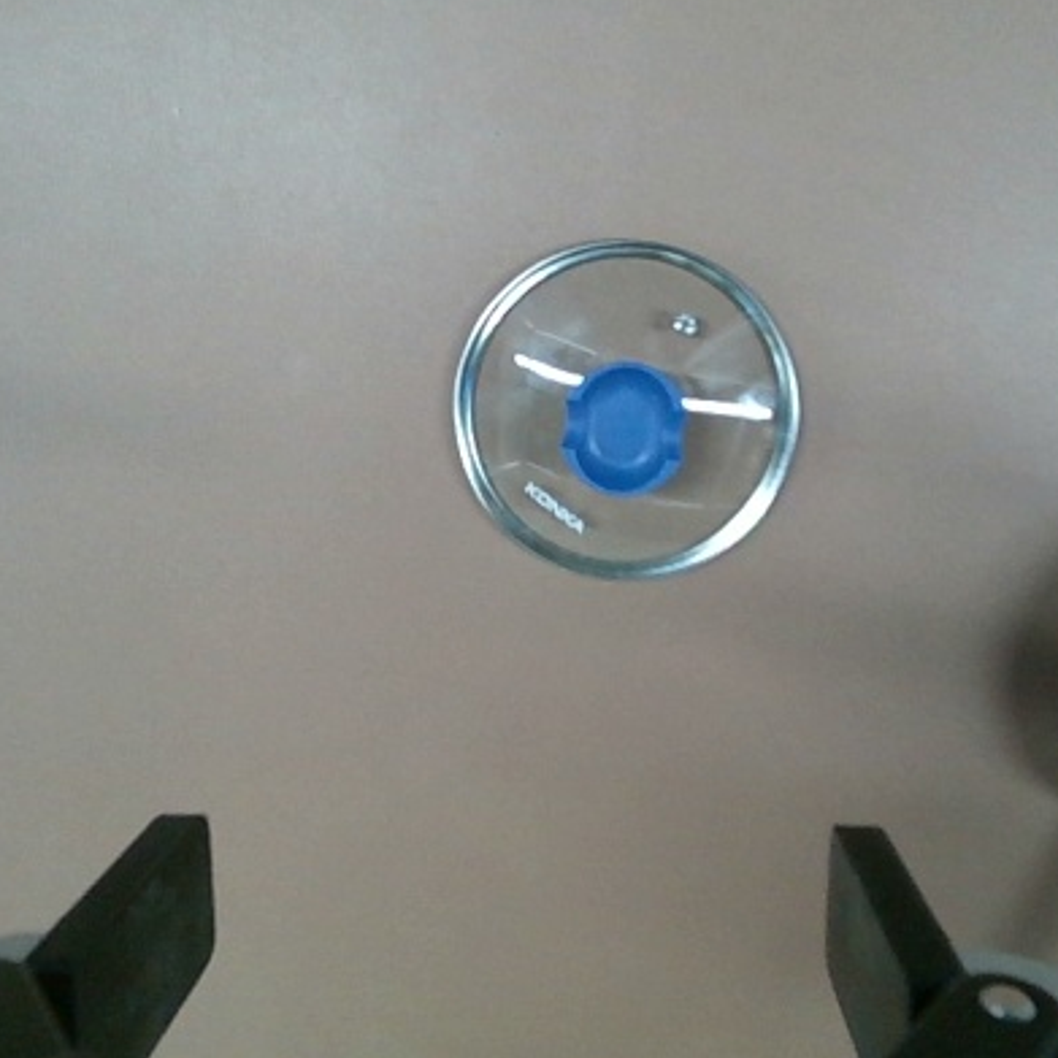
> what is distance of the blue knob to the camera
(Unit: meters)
0.487 m.
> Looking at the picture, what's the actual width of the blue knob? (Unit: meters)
0.054 m.
